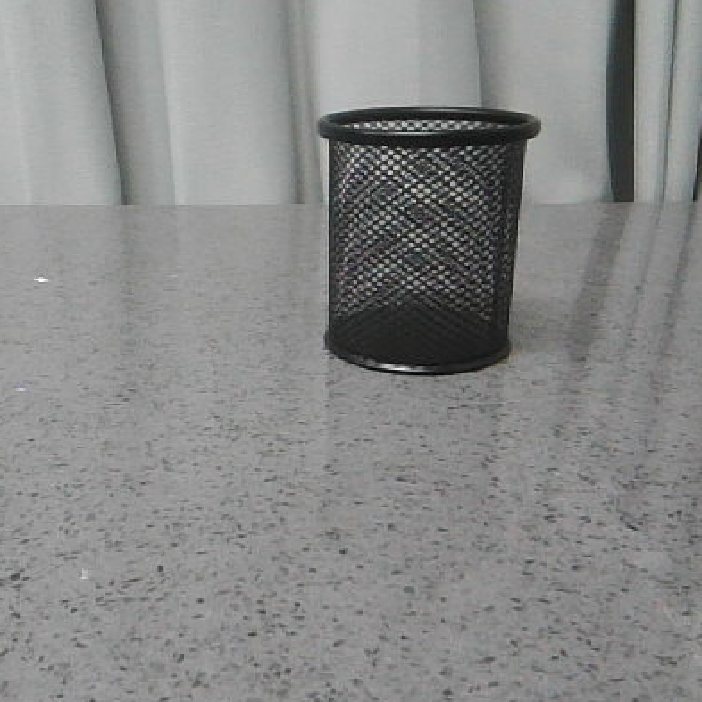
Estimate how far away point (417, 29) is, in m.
0.621
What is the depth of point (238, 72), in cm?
63.9
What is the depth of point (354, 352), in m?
0.369
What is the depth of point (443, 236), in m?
0.334
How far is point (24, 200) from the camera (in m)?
0.709
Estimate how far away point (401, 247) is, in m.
0.340
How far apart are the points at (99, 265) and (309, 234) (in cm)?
18.1
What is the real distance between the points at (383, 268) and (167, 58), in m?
0.387
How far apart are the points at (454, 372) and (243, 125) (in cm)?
37.2
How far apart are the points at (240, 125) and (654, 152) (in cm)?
31.8
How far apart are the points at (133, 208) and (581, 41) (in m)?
0.370
